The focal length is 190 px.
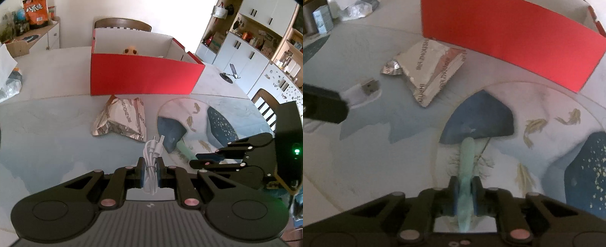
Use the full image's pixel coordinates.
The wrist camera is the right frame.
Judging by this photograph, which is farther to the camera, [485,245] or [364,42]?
[364,42]

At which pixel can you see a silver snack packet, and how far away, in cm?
(430, 70), 21.9 cm

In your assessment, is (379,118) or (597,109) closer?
(379,118)

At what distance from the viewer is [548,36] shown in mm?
202

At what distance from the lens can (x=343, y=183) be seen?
6.40 inches

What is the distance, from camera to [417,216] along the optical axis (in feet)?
0.216

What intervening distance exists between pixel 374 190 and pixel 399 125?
7.6cm

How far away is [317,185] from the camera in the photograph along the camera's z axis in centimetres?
15.8

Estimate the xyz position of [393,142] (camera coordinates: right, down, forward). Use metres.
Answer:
(-0.066, 0.020, 0.192)

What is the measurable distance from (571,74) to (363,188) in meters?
0.299

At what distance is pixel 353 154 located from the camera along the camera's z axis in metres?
0.182

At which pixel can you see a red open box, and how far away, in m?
(510, 40), 0.238 m

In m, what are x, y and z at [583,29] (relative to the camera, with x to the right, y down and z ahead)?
(0.153, -0.118, 0.167)

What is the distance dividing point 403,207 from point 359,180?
0.114 meters

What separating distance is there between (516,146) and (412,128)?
0.114 m

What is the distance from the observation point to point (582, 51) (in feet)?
0.620

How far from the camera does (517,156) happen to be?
0.187 metres

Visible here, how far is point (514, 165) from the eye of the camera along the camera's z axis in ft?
0.594

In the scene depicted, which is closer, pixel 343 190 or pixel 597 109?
pixel 343 190
